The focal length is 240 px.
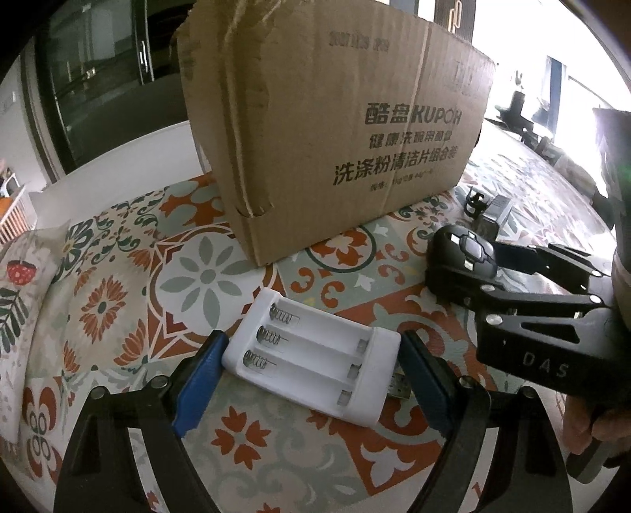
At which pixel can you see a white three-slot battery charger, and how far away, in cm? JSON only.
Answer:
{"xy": [311, 361], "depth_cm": 10.6}

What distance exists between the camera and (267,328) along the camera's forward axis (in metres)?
0.11

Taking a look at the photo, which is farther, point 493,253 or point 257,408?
point 493,253

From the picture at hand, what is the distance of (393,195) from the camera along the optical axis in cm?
16.8

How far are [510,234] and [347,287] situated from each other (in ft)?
0.63

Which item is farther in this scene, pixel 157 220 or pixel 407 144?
pixel 157 220

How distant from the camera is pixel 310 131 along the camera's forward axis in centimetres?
9.4

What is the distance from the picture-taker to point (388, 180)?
150mm

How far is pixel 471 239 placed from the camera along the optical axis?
0.447 feet

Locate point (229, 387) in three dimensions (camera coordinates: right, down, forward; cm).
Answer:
(-4.1, 6.0, 10.6)

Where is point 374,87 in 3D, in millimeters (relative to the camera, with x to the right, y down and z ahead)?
(29, -86, 89)

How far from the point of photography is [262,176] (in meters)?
0.10

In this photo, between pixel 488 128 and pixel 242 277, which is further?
pixel 488 128

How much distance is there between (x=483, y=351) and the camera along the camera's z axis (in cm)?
7.5

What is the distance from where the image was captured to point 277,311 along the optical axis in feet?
0.40

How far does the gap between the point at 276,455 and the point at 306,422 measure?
0.02 m

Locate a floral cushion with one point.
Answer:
(15, 292)

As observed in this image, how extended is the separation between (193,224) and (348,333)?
5.80 inches

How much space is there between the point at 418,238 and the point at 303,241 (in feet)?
0.30
